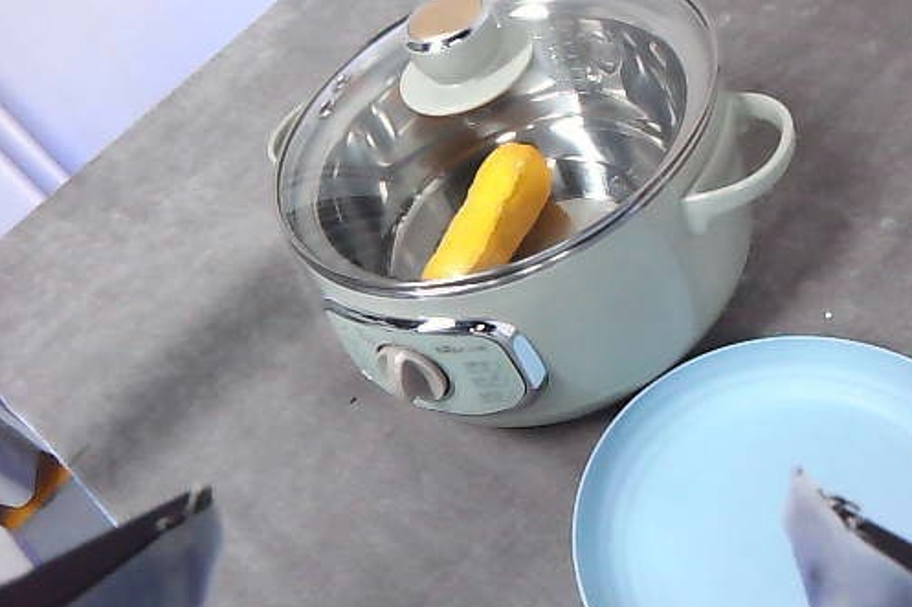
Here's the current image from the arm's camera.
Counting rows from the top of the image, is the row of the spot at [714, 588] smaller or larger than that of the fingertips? larger
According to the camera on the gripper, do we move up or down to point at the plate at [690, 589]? down
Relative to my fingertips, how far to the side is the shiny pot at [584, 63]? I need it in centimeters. right: 4.2 cm
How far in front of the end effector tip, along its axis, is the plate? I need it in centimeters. approximately 20.3 cm
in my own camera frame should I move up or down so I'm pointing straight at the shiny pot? up
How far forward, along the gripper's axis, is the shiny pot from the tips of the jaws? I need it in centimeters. approximately 38.3 cm
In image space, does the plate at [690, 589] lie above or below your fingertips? below
